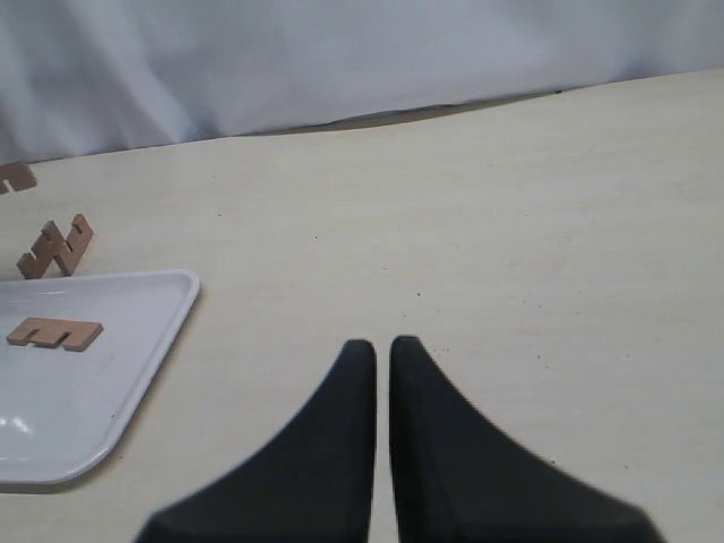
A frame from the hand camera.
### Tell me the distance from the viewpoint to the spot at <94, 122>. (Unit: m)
I'd estimate 0.714 m.

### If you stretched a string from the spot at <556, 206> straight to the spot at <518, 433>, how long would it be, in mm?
247 mm

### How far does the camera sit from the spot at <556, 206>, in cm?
46.6 cm or so.

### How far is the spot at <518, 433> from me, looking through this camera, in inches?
The camera is 10.7 in from the spot at <518, 433>.

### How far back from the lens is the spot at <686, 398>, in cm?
30.4 cm from the camera.

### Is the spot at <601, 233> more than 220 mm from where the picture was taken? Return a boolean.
True

